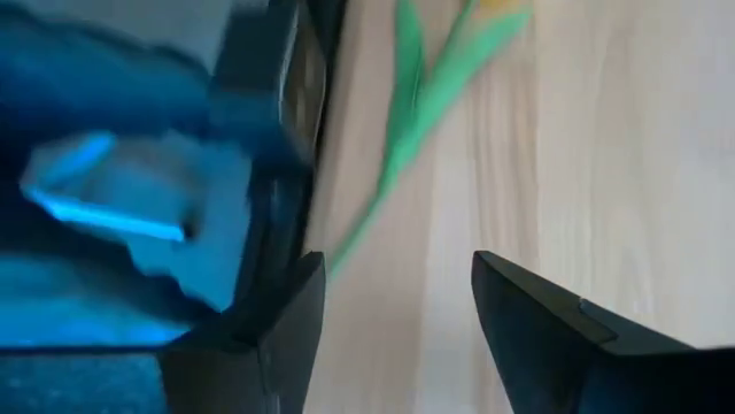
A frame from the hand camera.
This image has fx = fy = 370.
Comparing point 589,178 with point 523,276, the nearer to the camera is point 523,276.
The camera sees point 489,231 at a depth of 0.153 m.
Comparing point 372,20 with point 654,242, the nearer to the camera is point 654,242.
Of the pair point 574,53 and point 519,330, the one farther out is point 574,53.
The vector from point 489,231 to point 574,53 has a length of 0.102 m.
